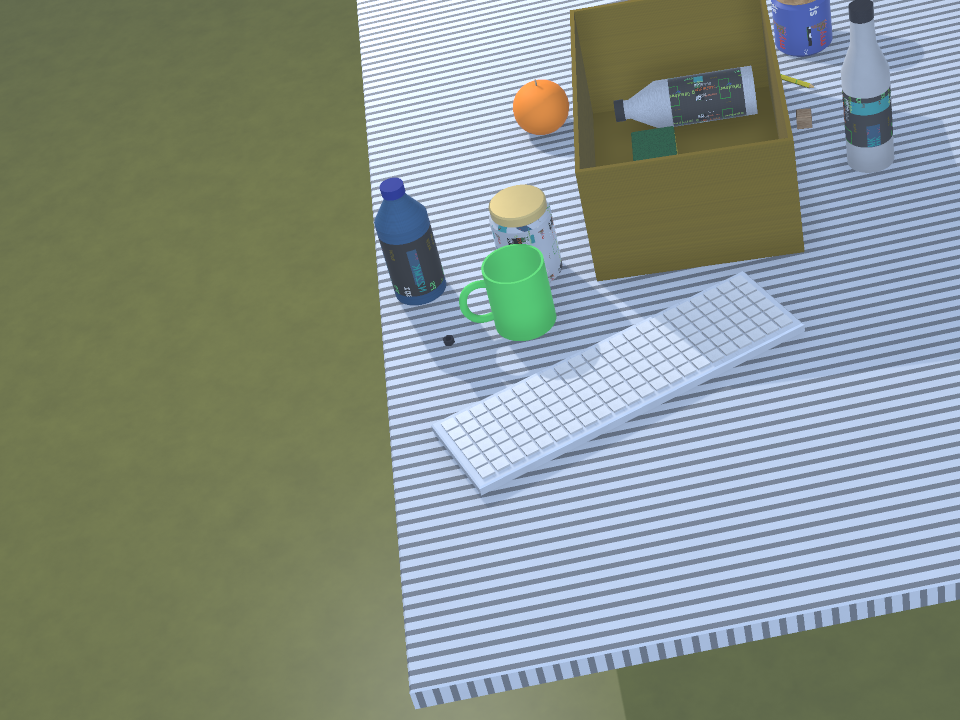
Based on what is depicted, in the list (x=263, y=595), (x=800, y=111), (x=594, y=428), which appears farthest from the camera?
(x=263, y=595)

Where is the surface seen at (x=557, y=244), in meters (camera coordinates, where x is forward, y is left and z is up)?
(2.201, -0.098, 0.146)

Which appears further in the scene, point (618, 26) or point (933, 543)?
point (618, 26)

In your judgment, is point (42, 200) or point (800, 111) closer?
point (800, 111)

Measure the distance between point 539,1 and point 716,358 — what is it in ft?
3.06

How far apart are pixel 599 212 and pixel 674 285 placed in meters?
0.13

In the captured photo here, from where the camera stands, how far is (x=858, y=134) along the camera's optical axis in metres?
2.22

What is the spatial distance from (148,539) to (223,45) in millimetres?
1663

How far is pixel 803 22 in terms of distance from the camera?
95.99 inches

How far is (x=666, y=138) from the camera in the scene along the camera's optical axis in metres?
2.33

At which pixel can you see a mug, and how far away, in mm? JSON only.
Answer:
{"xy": [514, 293], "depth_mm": 2090}

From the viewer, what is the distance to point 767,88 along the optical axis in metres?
2.44

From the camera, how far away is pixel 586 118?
2328 mm

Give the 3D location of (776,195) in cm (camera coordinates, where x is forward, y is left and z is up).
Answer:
(210.4, -35.8, 19.8)

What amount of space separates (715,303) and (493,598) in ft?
1.61

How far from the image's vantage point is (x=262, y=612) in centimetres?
285.5

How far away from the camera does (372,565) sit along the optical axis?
288.5 cm

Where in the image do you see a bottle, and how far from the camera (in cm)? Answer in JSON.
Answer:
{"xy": [408, 246], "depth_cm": 217.2}

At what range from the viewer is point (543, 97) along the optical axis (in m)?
2.42
